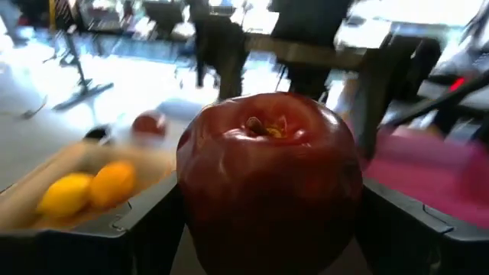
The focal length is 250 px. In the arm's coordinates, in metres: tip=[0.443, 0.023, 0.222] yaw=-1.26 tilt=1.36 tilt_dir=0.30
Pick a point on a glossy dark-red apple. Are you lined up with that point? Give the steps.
Glossy dark-red apple: pixel (269, 179)
Going straight down, the gripper lands at: (269, 183)
Gap right in the picture ≈ -0.004 m
Gap up in the picture ≈ -0.023 m
Picture right, in the arm's axes = (cos(yaw), sin(yaw)) = (cos(-1.26), sin(-1.26)) = (0.306, -0.952)
Picture up, in the arm's axes = (-sin(yaw), cos(yaw)) = (0.952, 0.306)
Move = gap right · picture right + gap up · picture up = -0.004 · (0.306, -0.952) + (-0.023) · (0.952, 0.306) = (-0.023, -0.003) m
Goal = tip + move = (0.443, 0.023) + (-0.023, -0.003) = (0.420, 0.020) m
Length of the move = √((-0.023)² + (-0.003)²) = 0.023 m
Lined up (within 0.02 m)? 0.023 ≥ 0.02, so no
